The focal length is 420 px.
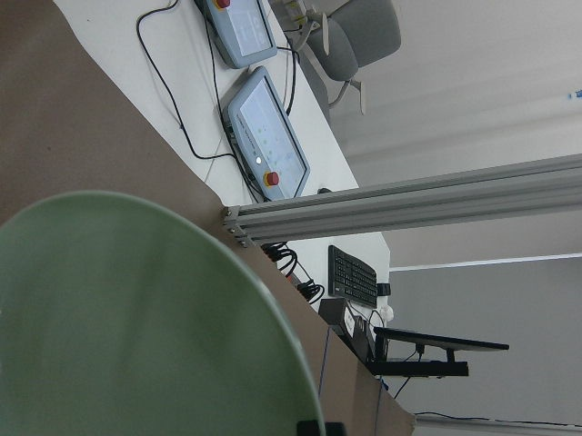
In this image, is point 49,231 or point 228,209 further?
point 228,209

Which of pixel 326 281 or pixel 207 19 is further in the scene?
pixel 326 281

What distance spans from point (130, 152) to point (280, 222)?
0.686ft

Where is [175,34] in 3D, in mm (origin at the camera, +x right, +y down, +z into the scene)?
(-210, -340, 770)

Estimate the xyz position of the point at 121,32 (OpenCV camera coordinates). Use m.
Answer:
(-0.264, -0.293, 0.657)

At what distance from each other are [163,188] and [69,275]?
363 millimetres

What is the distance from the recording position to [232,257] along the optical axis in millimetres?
188

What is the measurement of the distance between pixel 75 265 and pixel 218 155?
648mm

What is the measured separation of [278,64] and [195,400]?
104.1 cm

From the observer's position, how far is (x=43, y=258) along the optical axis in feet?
0.62

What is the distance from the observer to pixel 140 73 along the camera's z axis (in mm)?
687

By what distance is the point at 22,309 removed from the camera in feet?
0.63

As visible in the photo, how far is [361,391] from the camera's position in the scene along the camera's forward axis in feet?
3.83

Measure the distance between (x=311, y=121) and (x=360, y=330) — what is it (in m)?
0.62

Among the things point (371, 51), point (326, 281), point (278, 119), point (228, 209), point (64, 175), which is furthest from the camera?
point (371, 51)

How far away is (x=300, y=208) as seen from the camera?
0.58 metres

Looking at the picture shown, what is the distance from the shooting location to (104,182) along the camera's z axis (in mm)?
461

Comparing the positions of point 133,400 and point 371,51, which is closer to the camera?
point 133,400

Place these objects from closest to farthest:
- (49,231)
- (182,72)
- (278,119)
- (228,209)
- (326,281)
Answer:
(49,231), (228,209), (182,72), (278,119), (326,281)

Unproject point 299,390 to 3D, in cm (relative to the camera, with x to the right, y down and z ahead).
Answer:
(0.4, 7.4, 18.3)

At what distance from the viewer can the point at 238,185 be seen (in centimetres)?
86.5

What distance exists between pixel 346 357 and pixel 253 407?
94.2 centimetres

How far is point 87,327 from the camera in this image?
19.4 cm
